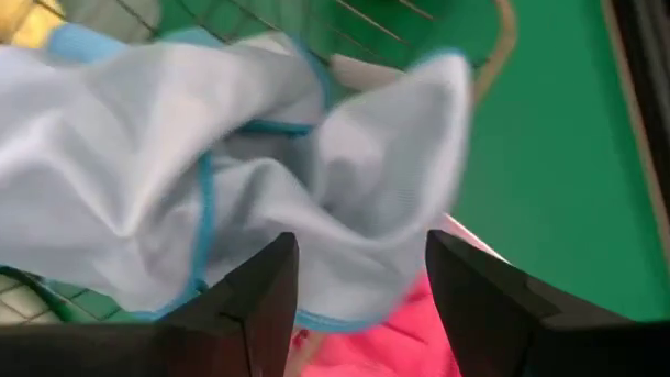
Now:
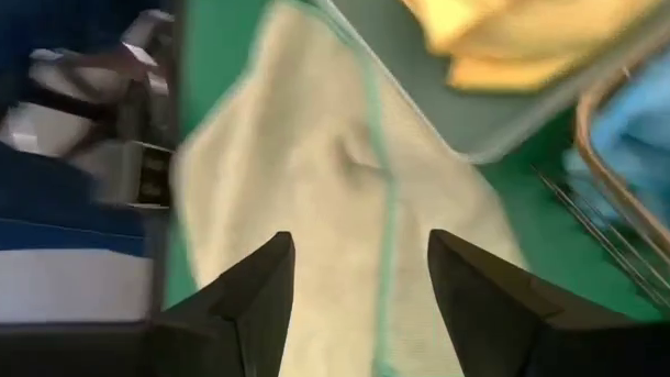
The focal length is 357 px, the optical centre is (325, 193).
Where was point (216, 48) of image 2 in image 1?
out of view
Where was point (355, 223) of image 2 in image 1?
out of view
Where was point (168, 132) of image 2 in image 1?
out of view
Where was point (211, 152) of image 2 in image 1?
out of view
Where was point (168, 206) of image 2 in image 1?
out of view
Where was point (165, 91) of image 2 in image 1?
out of view
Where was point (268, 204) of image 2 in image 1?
out of view
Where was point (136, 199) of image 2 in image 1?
out of view
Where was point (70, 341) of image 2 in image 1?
on the gripper
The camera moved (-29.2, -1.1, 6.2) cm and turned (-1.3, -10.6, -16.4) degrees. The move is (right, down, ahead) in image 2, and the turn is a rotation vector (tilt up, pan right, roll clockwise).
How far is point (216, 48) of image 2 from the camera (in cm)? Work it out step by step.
Same point in image 1: out of view, so can't triangulate
Depth by eye: about 28.4 cm
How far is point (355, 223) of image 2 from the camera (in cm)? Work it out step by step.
Same point in image 1: out of view, so can't triangulate
Depth by eye: about 24.4 cm
